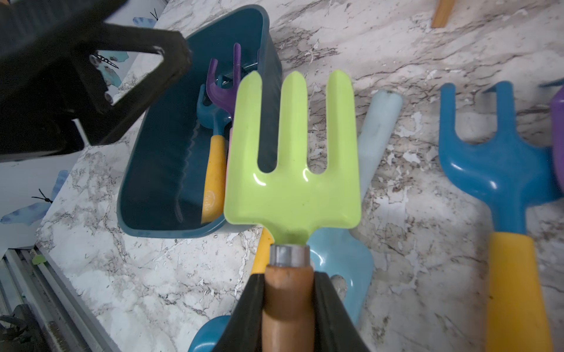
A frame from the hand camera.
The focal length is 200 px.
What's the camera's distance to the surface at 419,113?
Estimated at 0.172 m.
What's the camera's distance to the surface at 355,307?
Estimated at 0.136 m.
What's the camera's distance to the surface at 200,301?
Estimated at 0.201 m.
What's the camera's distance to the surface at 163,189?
Estimated at 0.240 m.
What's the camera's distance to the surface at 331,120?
Estimated at 0.106 m.
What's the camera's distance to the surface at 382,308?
Estimated at 0.139 m.
